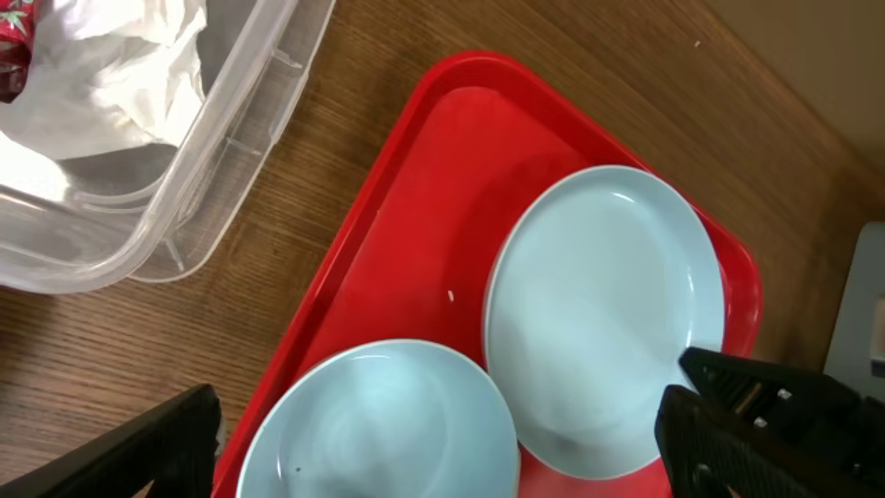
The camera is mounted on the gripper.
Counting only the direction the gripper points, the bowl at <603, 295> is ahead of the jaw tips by seven inches.
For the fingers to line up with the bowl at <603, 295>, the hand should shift four inches to the right.
